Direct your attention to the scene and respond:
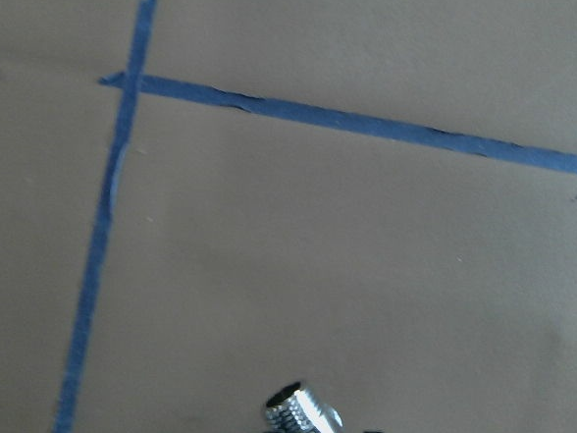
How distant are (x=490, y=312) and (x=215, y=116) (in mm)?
178

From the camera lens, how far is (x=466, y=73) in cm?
24.1

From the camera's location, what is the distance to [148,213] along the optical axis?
24.4cm

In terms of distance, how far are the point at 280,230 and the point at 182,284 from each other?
0.197 feet

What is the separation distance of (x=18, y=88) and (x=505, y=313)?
0.951 feet

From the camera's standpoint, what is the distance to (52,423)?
0.796ft

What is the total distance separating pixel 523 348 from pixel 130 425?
210 millimetres

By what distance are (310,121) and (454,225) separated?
9.4 centimetres

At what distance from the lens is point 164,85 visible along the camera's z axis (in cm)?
24.7

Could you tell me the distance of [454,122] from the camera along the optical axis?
240 millimetres

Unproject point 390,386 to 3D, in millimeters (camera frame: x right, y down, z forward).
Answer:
(53, 88, 237)

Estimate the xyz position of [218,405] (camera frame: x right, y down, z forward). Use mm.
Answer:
(-37, 100, 240)

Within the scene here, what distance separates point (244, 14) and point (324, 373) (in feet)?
0.647

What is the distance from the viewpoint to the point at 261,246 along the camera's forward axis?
0.241 meters

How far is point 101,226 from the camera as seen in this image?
9.65 inches

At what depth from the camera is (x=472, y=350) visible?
236mm

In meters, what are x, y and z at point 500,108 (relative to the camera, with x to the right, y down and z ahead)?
(0.112, -0.057, 0.240)

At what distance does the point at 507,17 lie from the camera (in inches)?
9.49
